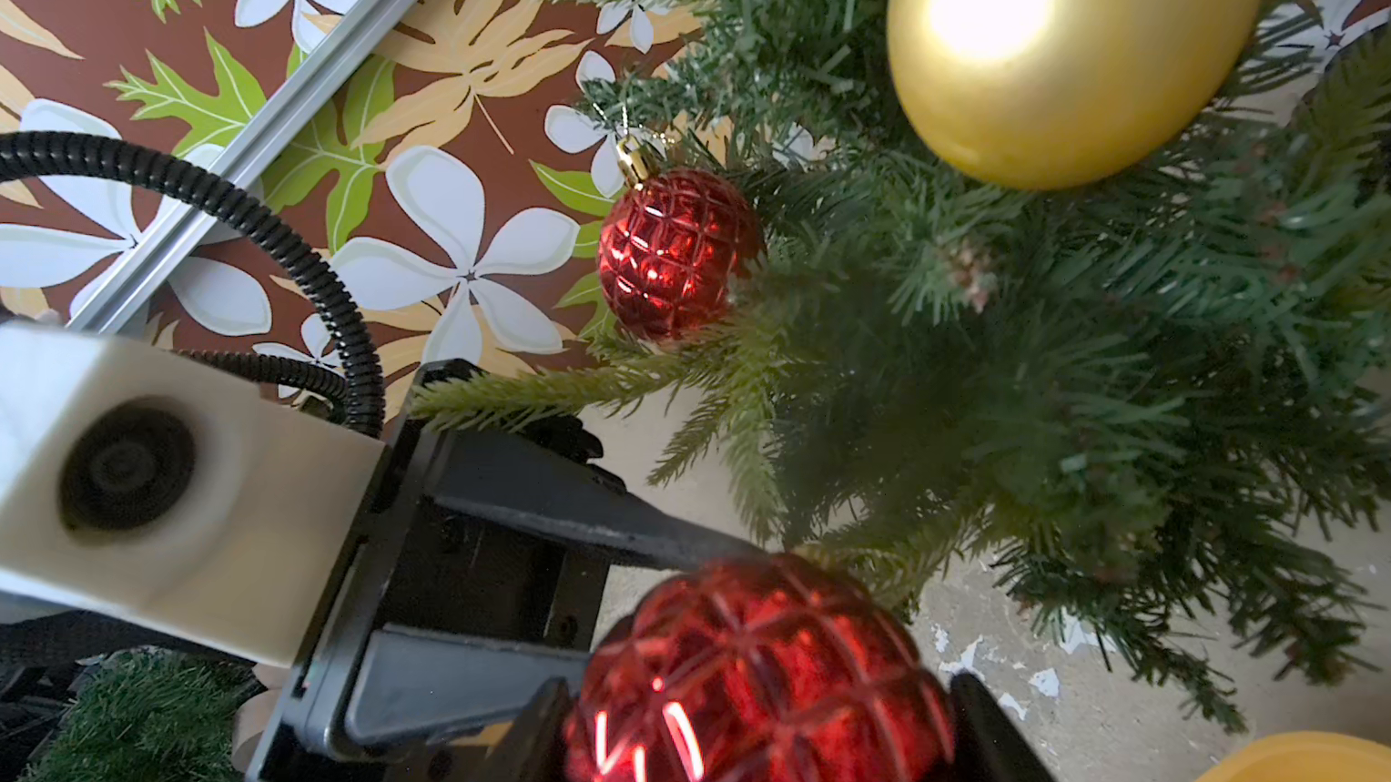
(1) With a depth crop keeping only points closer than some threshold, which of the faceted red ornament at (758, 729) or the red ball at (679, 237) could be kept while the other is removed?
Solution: the faceted red ornament
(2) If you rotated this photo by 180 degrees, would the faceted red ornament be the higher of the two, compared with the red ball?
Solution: yes
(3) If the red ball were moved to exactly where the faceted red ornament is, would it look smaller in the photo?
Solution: no
